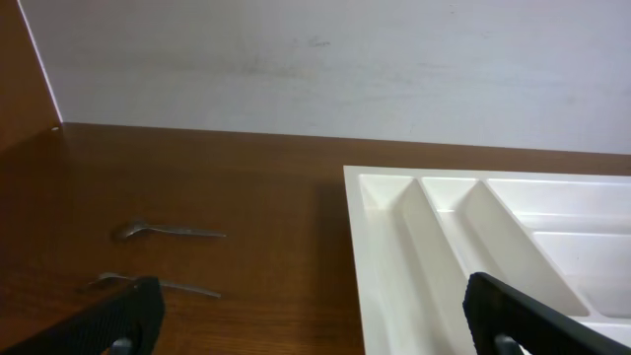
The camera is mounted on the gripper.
- the thin metal utensil at (108, 275) depth along approach from the jaw tips: 16.6 cm
- gripper lateral delta to the thin metal utensil at (108, 275): Left by 20.4 cm
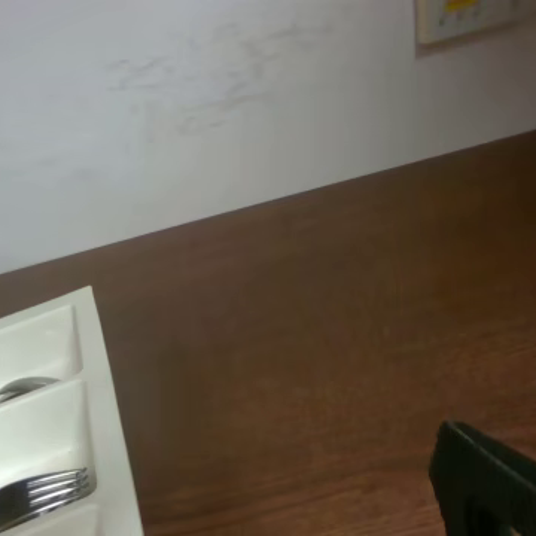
- the fork at (40, 493) depth along approach from the jaw tips: 13.6 cm
- gripper lateral delta to the fork at (40, 493): Left by 9.6 cm
